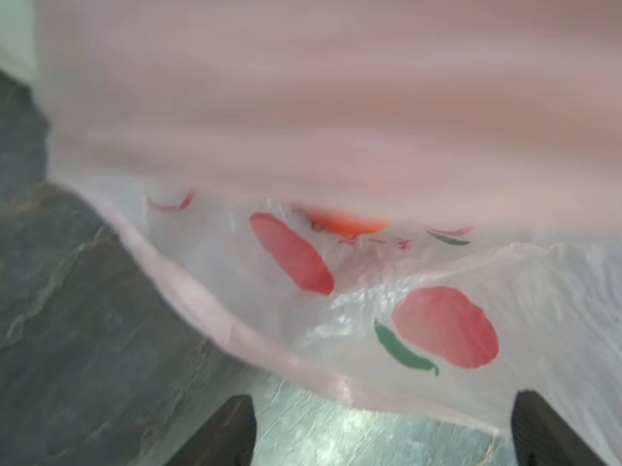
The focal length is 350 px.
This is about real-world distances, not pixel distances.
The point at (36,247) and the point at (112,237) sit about 1.1 in from each other.
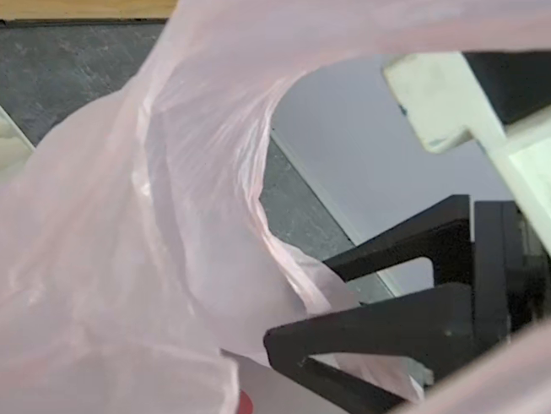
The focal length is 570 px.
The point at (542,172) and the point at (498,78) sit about 1.1 in from each other.
